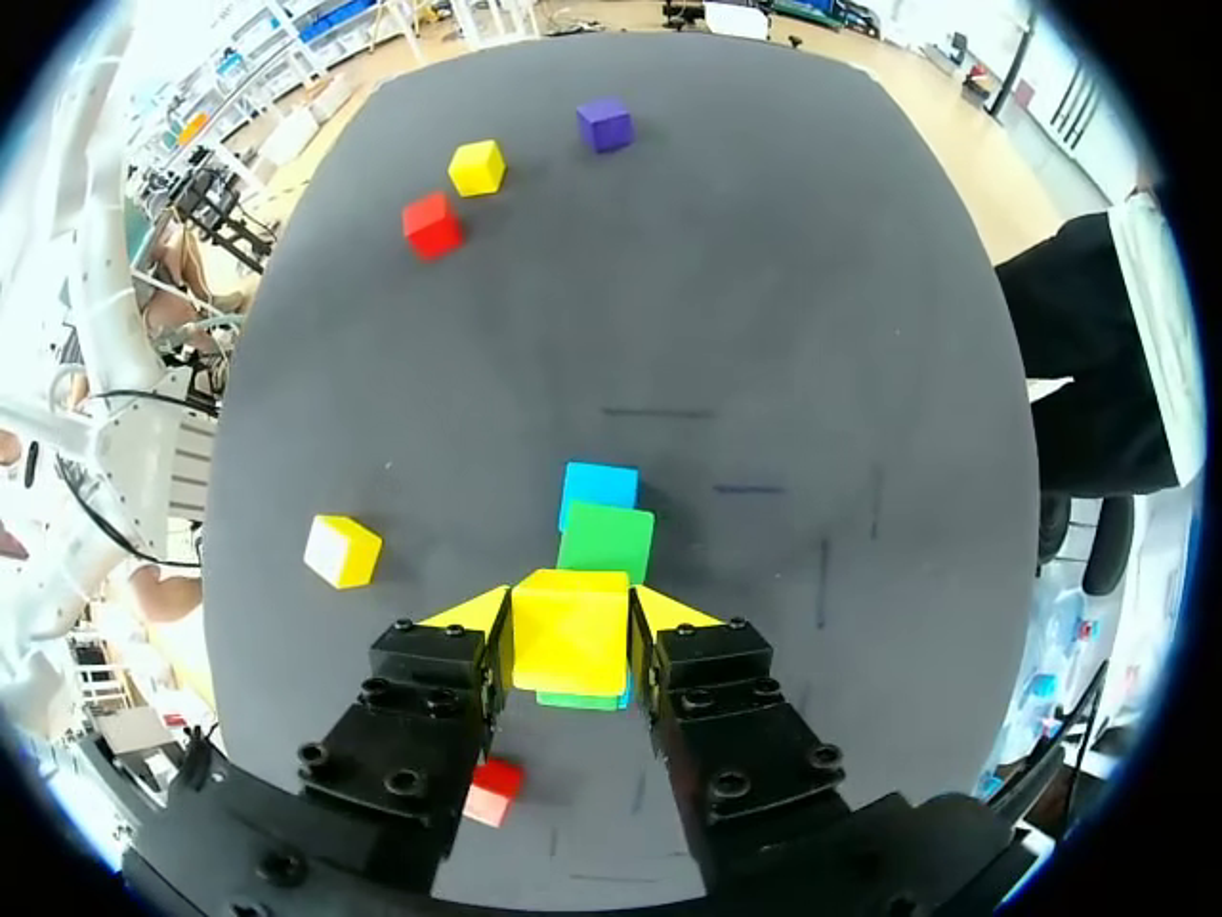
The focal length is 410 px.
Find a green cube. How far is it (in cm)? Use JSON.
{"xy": [604, 535], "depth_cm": 13.4}
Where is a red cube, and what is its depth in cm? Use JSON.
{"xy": [430, 224], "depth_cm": 21.4}
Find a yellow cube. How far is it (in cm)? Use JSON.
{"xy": [478, 167], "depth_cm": 22.2}
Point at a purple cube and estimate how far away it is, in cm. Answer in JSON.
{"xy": [604, 119], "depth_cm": 21.4}
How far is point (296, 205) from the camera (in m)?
0.298
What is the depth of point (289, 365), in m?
0.246
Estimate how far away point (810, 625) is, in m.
0.167
